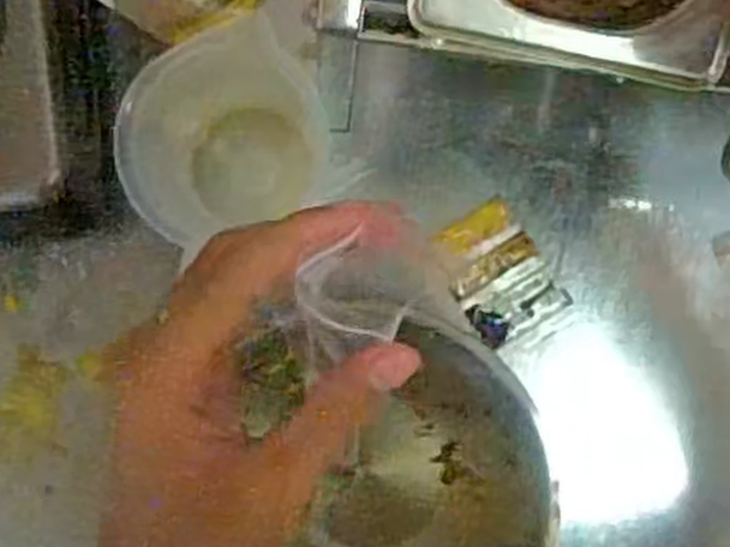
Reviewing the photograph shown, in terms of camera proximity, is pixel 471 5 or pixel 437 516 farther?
pixel 437 516

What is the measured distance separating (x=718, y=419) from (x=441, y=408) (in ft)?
0.520

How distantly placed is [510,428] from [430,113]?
18.5 cm

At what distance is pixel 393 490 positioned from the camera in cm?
54.8

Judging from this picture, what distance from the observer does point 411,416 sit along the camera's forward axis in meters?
0.562

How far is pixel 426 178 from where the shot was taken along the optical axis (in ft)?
1.847

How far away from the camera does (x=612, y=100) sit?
21.86 inches

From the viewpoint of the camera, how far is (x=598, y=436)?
0.553m

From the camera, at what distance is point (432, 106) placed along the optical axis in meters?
0.557

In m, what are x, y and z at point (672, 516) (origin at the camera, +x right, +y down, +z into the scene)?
(0.174, 0.138, 0.552)

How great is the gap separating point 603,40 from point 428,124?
0.224 metres

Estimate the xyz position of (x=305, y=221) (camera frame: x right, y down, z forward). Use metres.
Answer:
(-0.018, -0.015, 0.286)

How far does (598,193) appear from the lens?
1.838ft

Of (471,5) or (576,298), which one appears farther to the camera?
(576,298)

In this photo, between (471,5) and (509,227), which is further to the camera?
(509,227)

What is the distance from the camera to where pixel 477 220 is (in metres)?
0.563

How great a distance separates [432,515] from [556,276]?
0.153 m

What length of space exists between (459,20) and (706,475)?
1.126 feet

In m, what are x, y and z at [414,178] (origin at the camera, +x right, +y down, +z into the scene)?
(0.029, -0.056, 0.563)

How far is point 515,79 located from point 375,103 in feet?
0.266

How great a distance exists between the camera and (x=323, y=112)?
55.4 centimetres
